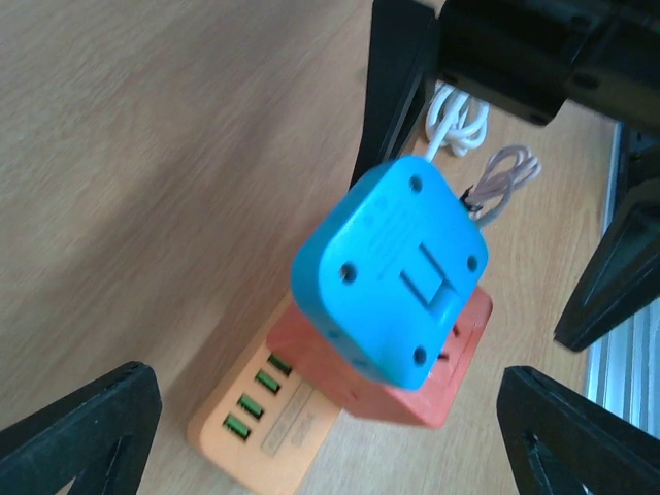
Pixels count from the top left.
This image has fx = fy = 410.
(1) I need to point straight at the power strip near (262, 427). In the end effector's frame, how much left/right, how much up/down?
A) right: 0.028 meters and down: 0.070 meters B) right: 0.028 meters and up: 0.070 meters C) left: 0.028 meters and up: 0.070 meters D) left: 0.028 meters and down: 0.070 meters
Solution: D)
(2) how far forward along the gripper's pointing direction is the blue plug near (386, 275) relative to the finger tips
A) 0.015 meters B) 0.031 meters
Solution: B)
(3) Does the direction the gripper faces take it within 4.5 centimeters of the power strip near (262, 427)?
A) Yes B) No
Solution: B)
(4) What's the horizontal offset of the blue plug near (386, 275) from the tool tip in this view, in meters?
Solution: Right: 0.016 meters.
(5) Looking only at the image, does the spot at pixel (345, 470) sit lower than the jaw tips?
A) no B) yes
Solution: B)
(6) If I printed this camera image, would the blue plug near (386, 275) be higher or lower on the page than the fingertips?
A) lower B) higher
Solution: B)
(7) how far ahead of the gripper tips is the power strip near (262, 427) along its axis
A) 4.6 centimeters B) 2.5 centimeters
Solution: A)
